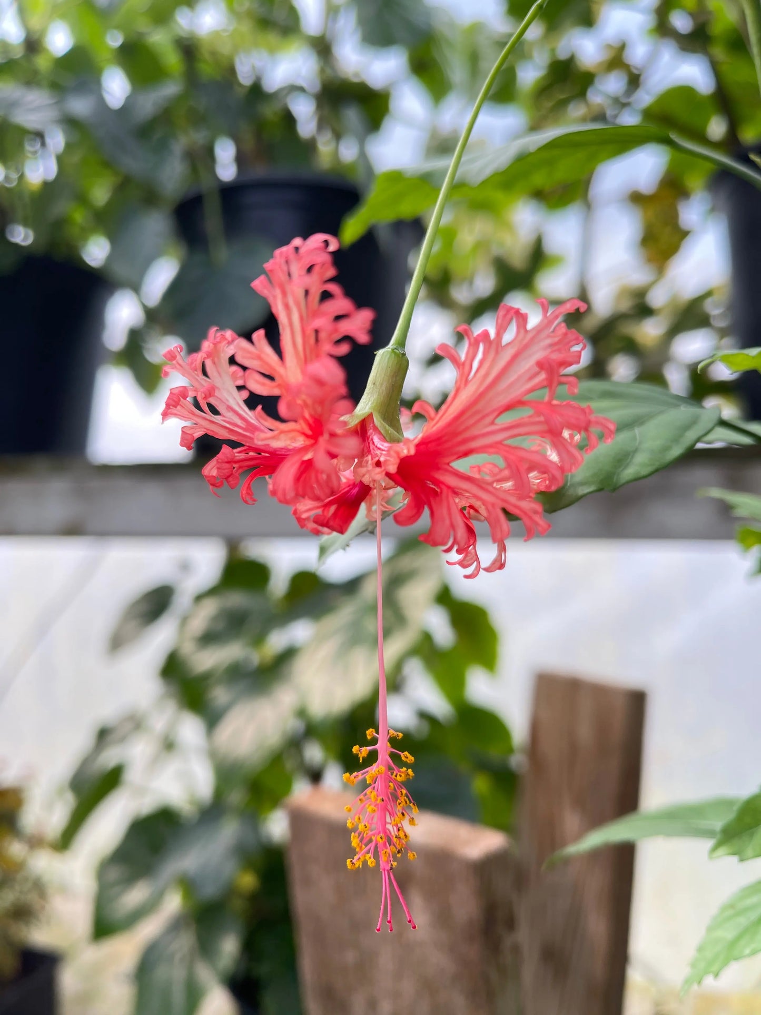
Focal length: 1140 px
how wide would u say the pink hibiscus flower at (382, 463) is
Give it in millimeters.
Maybe 67 millimeters.
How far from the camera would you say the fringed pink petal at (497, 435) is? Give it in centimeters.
I'd estimate 18.2 centimeters.
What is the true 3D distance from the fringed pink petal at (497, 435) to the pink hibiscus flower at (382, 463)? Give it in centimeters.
It comes to 2.2 centimeters.
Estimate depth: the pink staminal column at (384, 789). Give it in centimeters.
The depth is 19.8 centimeters.
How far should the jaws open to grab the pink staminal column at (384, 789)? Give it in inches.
Roughly 0.4 inches.
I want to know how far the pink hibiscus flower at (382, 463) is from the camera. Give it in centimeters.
19.2 centimeters.
